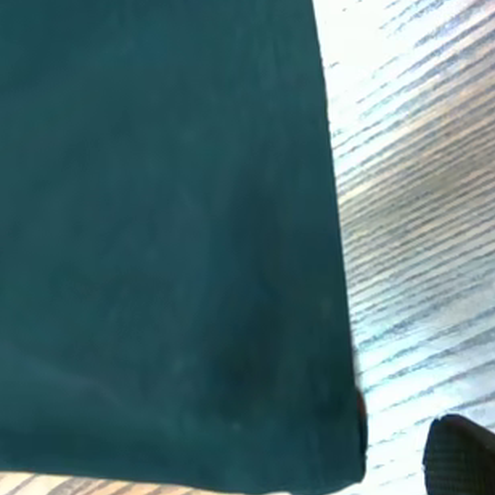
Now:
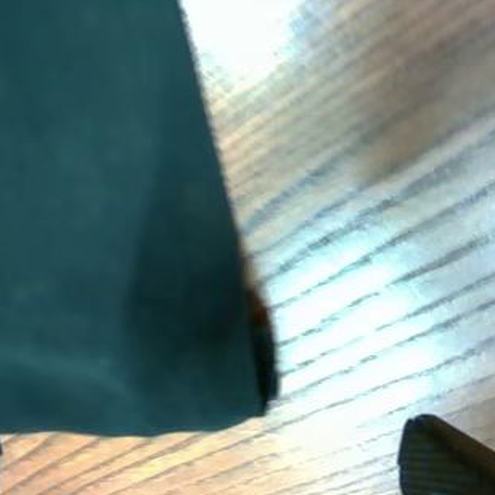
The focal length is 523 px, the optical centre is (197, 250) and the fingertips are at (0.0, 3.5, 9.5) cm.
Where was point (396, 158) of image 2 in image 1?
[455, 321]
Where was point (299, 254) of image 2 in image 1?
[380, 381]
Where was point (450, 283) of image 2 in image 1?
[494, 415]
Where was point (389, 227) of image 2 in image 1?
[448, 369]
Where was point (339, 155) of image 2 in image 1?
[415, 315]
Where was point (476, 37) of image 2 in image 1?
out of view
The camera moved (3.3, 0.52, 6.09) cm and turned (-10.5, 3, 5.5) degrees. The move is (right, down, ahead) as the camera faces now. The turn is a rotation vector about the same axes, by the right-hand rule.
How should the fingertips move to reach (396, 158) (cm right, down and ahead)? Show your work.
In image 1: (455, 321)
Lens distortion: small
Corrected for the turn = (455, 321) rotated by (10.5, -3, -5.5) degrees = (422, 201)
Shift in y = 201 - 158 = 43 px
Pixels from centre = 201 - 250 = -49 px
Depth = (focal length * move down - pixels from centre * move ahead) / shift = (523 * 0.52 - (-49) * 6.09) / 43 = (271.96 - (-298.41)) / 43 = 570.37 / 43 = 13.3 cm
Right of the camera = (x - centre x) * depth / focal length = (396 - 197) * 13.3 / 523 = 5.1 cm
Down from the camera = (y - centre y) * depth / focal length = (158 - 250) * 13.3 / 523 = -2.3 cm
Offset = (right, down, depth) - fingertips = (5.1, -2.3, 13.3) - (0.0, 3.5, 9.5) = (5.1, -5.8, 3.8) cm
Between the fingers? no
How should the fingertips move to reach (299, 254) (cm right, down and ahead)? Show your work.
In image 1: (380, 381)
Lens distortion: small
Corrected for the turn = (380, 381) rotated by (10.5, -3, -5.5) degrees = (352, 265)
Shift in x = 352 - 299 = 53 px
Pixels from centre = 352 - 197 = 155 px
Depth = (focal length * move right - pixels from centre * move ahead) / shift = (523 * 3.3 - 155 * 6.09) / 53 = (1725.9 - 943.95) / 53 = 781.95 / 53 = 14.8 cm
Right of the camera = (x - centre x) * depth / focal length = (299 - 197) * 14.8 / 523 = 2.9 cm
Down from the camera = (y - centre y) * depth / focal length = (254 - 250) * 14.8 / 523 = 0.1 cm
Offset = (right, down, depth) - fingertips = (2.9, 0.1, 14.8) - (0.0, 3.5, 9.5) = (2.9, -3.4, 5.3) cm
Between the fingers? no
